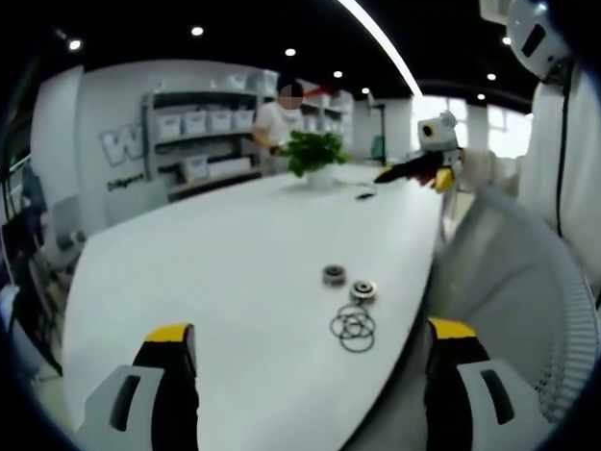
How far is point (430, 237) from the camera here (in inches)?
18.28

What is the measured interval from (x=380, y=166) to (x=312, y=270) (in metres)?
2.05

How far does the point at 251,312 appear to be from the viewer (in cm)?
27.9

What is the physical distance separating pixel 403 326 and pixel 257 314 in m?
0.21

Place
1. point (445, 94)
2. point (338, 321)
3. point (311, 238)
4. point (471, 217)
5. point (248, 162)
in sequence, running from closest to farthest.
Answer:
point (338, 321) < point (471, 217) < point (311, 238) < point (248, 162) < point (445, 94)

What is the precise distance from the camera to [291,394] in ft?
0.52

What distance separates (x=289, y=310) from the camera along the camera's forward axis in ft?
0.93

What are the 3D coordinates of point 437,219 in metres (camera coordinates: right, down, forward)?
(0.453, -0.022, 0.572)

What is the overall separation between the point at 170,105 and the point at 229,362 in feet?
9.17

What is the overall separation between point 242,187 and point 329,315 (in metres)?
1.08

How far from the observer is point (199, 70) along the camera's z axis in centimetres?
204.8

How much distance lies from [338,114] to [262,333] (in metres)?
4.66

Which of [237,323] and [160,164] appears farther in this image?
[160,164]

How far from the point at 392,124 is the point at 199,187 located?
4495mm

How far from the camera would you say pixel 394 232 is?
508mm

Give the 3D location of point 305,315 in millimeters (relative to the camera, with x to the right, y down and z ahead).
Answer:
(6, 128, 269)

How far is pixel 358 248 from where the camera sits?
439mm

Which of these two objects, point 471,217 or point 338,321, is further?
point 471,217

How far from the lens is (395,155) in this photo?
4.40 meters

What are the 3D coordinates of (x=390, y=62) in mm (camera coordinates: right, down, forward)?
(1860, -3445, 2970)

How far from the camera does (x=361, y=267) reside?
1.216ft

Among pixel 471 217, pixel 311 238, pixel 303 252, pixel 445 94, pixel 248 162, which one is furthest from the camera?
pixel 445 94

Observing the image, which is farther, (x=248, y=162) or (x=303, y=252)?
(x=248, y=162)
